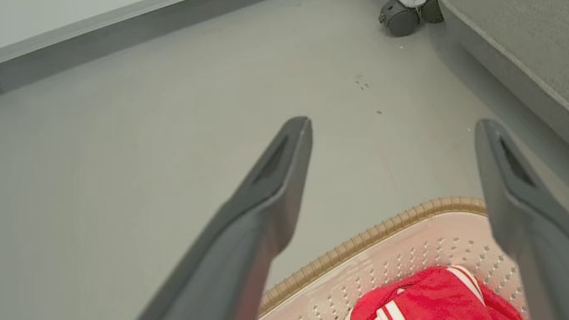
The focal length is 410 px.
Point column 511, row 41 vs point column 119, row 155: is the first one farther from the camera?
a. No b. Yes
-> a
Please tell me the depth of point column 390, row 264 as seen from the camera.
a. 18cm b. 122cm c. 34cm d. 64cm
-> c
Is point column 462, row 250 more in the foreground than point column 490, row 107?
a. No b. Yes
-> b
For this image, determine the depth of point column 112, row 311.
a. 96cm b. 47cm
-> b
